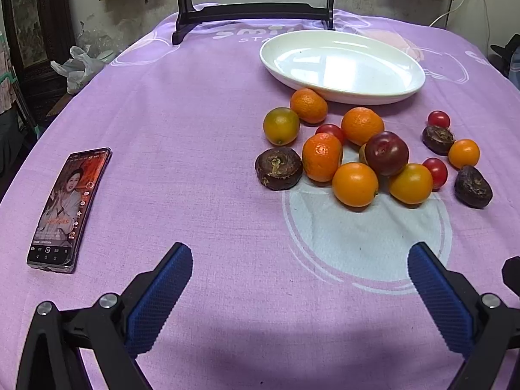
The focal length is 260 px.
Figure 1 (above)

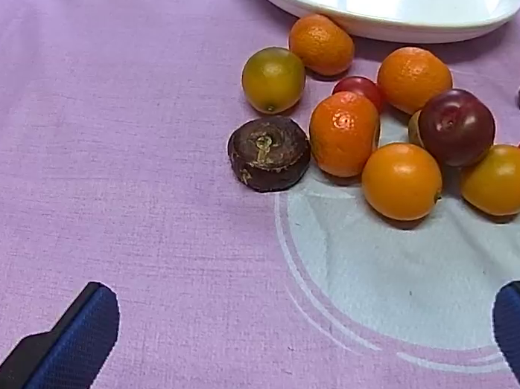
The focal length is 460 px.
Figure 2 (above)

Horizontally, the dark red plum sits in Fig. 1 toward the right.
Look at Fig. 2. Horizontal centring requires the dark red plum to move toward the left.
